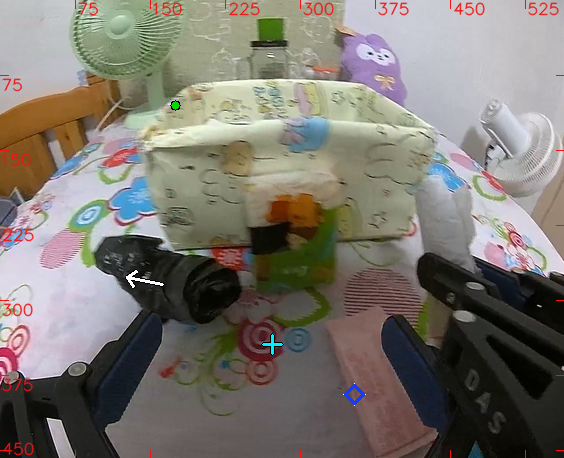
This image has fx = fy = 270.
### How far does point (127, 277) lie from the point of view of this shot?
~14 cm

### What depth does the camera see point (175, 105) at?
~20 cm

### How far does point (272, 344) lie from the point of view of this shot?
~15 cm

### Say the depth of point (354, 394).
~12 cm

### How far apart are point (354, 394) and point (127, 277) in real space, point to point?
~15 cm

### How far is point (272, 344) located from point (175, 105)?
~20 cm

